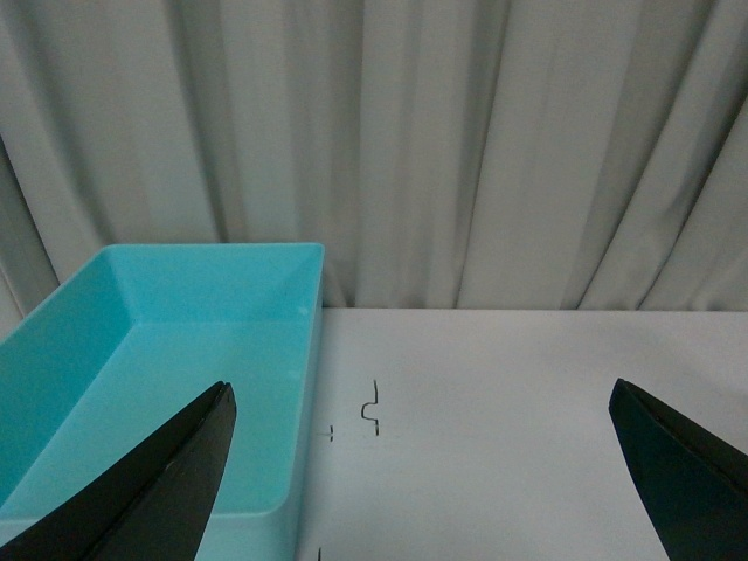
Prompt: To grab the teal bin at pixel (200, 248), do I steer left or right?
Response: Should be left.

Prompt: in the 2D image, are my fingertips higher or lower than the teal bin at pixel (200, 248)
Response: In the 2D image, the fingertips appear lower than the teal bin at pixel (200, 248).

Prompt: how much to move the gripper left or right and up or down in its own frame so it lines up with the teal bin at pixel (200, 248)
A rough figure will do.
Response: It's 19 centimeters left and 15 centimeters down.

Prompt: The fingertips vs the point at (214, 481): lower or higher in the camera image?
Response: In the camera image, the fingertips appear higher than the point at (214, 481).

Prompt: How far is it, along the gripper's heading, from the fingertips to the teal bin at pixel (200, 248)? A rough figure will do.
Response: Estimated 38 centimeters.

